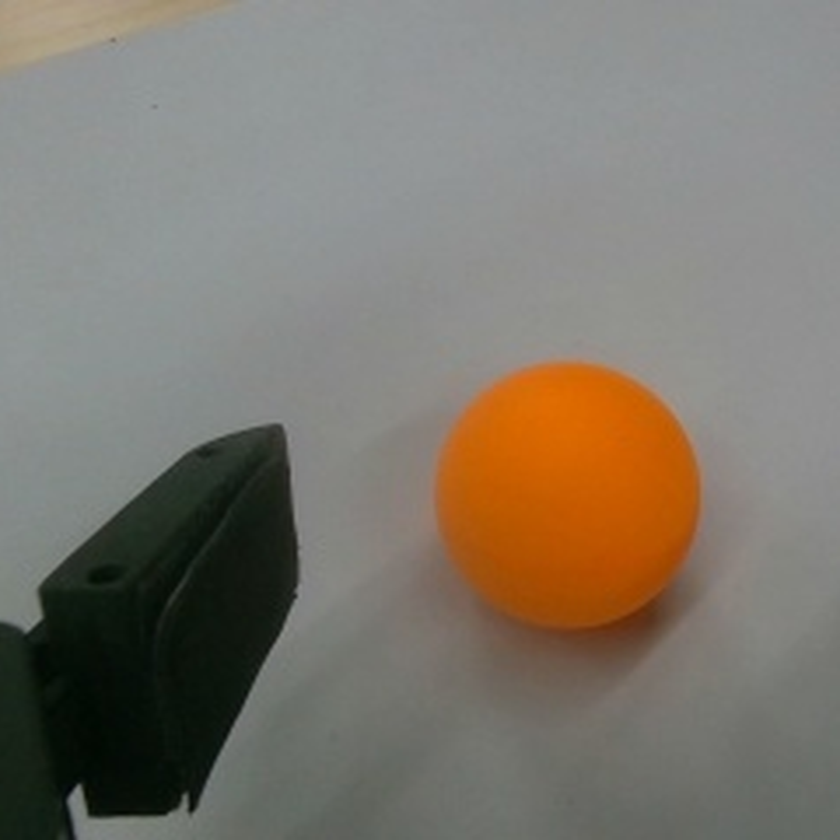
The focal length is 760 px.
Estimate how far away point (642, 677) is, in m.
0.12
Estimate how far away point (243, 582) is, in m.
0.08
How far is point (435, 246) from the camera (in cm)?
17.3
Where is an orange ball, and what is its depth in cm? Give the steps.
Location: (568, 491)
Opposite edges: (567, 362), (567, 631)
Apparent size = 631 − 362 = 269 px
Physical size ≈ 3.9 cm
Depth = focal length × physical size ÷ apparent size = 760 × 3.9 ÷ 269 = 11.0 cm
